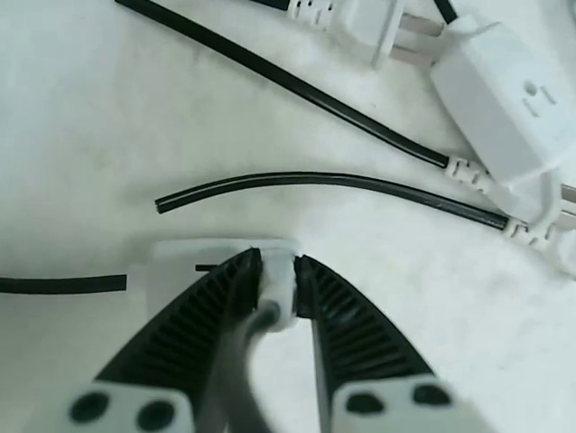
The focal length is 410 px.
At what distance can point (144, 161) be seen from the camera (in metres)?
0.130

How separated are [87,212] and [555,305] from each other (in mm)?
163

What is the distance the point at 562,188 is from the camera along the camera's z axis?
0.456ft

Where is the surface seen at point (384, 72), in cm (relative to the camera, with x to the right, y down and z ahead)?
(3.2, -4.8, 13.6)

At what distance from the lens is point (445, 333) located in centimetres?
14.5

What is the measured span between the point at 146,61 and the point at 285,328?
9.2cm

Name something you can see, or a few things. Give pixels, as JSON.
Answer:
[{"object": "black cord", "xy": [62, 285]}, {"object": "white socket block", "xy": [193, 272]}]

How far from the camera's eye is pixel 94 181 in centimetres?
12.7

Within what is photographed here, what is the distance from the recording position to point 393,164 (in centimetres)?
13.8

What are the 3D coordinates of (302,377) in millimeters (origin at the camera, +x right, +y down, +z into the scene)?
(5, 55, 141)

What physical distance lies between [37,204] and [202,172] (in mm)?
50

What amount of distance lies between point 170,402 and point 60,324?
0.073 meters

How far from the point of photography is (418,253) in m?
0.142

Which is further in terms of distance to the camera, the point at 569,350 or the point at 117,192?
the point at 569,350

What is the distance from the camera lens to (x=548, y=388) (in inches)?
5.92

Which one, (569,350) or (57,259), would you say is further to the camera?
(569,350)

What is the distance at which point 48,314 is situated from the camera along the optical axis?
12.7 cm
